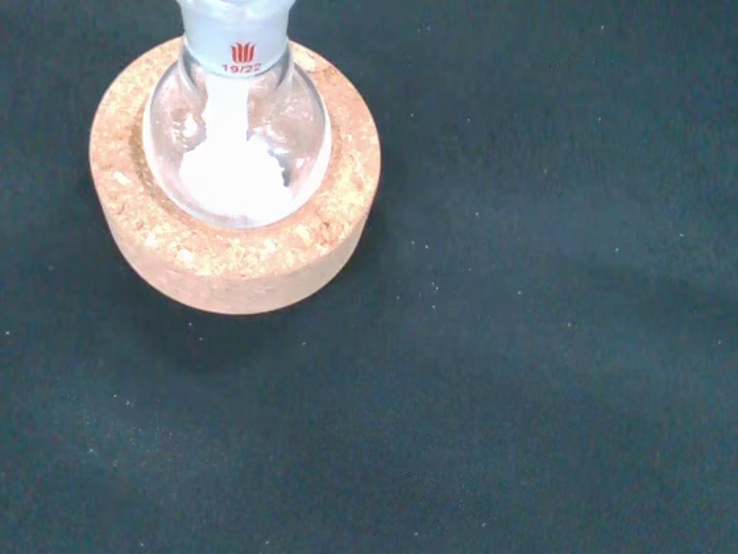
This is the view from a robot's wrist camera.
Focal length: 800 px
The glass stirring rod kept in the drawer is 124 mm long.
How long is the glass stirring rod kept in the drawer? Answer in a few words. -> 124 mm
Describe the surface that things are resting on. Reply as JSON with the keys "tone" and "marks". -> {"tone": "dark", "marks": "small pale specks"}
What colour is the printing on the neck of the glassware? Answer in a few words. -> Red
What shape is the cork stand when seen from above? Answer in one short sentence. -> The cork stand is round, like a ring.
Could you tell me how far apart the flask @ [237, 144] and the surface at [575, 170] really are? Spell it out. -> One hundred twenty-three millimetres
